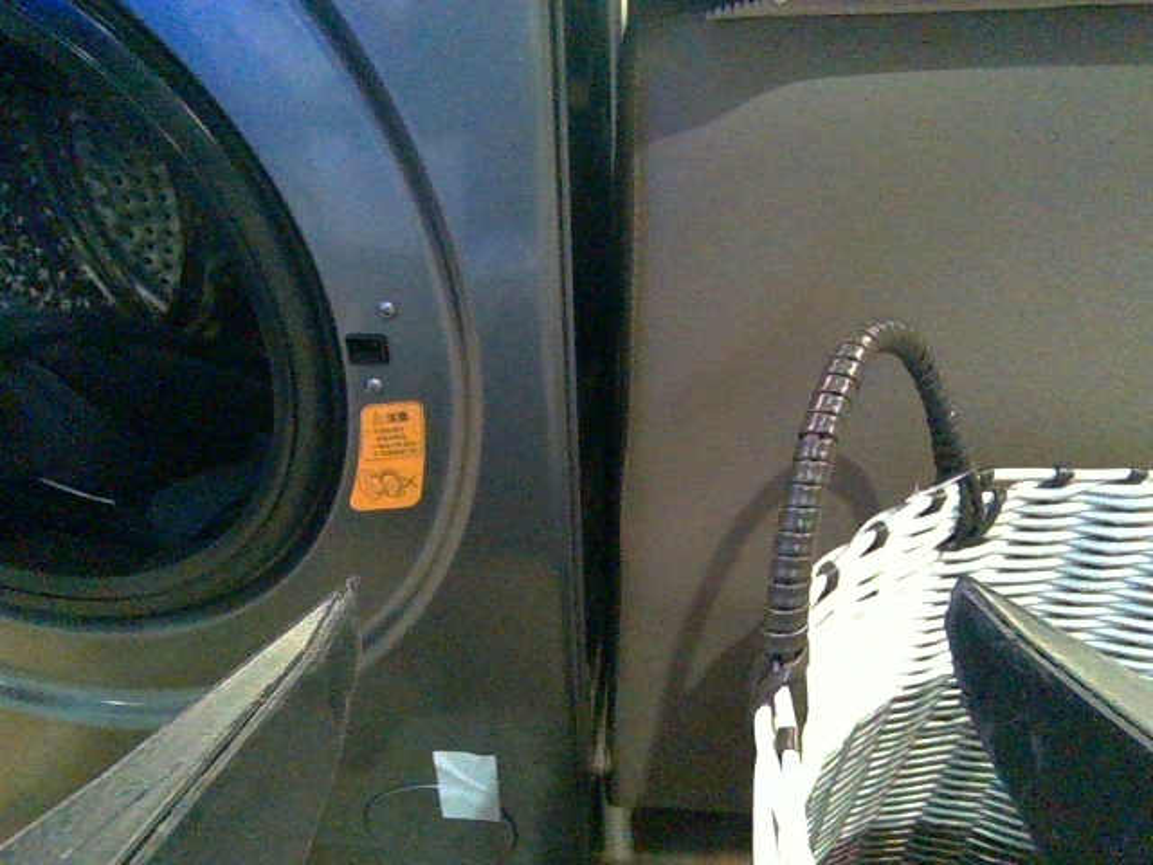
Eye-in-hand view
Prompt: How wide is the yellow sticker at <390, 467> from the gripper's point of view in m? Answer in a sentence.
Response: The breadth of the yellow sticker at <390, 467> is about 0.03 metres.

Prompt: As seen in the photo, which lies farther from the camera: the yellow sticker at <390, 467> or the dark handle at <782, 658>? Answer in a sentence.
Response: Of the yellow sticker at <390, 467> and the dark handle at <782, 658>, the more remote from the camera is the yellow sticker.

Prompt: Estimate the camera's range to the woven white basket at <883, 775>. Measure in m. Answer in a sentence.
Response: The z-distance from the camera to the woven white basket at <883, 775> is 0.39 metres.

